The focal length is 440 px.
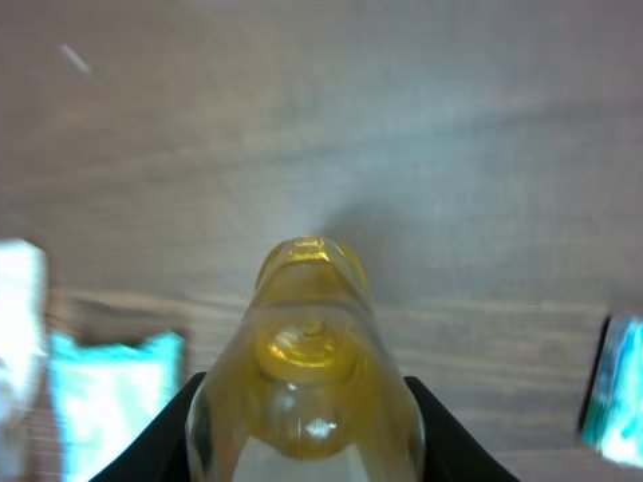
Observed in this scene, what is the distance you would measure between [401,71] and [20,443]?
0.348 metres

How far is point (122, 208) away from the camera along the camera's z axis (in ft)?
0.930

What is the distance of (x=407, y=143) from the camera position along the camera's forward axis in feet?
0.863

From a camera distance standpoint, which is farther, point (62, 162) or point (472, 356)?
point (62, 162)

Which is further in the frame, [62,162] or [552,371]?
[62,162]

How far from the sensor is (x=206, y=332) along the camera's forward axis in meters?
0.278

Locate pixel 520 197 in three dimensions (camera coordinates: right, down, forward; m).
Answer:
(0.118, -0.026, 0.257)

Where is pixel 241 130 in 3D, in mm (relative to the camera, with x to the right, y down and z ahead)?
(-50, -70, 274)

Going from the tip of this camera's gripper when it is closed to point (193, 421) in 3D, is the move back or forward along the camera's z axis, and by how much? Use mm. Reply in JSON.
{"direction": "back", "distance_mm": 20}

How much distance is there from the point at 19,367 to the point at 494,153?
1.077 ft

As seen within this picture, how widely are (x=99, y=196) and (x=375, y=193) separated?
18.1 centimetres

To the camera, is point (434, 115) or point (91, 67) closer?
point (434, 115)

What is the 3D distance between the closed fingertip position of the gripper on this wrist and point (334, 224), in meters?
0.179

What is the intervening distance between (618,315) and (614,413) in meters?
0.056

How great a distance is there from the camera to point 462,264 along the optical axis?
261 millimetres

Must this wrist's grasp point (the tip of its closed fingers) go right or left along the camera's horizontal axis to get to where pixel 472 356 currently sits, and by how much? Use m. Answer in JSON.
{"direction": "right", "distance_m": 0.091}

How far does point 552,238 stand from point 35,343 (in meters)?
0.331

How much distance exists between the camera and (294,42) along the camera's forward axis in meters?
0.269

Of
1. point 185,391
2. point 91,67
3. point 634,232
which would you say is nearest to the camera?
point 185,391

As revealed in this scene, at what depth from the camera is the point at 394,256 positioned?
0.265m

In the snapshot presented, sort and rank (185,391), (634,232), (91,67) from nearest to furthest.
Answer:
1. (185,391)
2. (634,232)
3. (91,67)

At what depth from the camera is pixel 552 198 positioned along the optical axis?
25.5 centimetres

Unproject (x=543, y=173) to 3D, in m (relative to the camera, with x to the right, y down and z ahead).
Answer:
(0.131, -0.040, 0.255)

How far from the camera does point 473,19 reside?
0.258 meters

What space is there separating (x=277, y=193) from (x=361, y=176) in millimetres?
53

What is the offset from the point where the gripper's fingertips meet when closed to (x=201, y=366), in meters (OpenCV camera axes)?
(-0.077, 0.046, 0.184)

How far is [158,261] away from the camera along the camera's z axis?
0.281 meters
